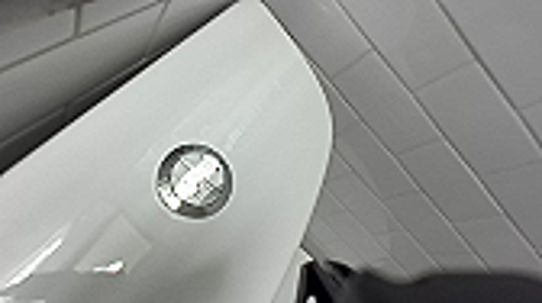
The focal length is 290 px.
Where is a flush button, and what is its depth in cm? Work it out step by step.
Location: (195, 178)
Opposite edges: (156, 182), (230, 182)
Size in pixels = 230 − 156 = 74 px
Physical size ≈ 5.8 cm
Depth = focal length × physical size ÷ size in pixels = 290 × 5.8 ÷ 74 = 22.7 cm
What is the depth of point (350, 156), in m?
0.48
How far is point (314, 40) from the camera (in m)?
0.39
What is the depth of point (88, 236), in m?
0.18
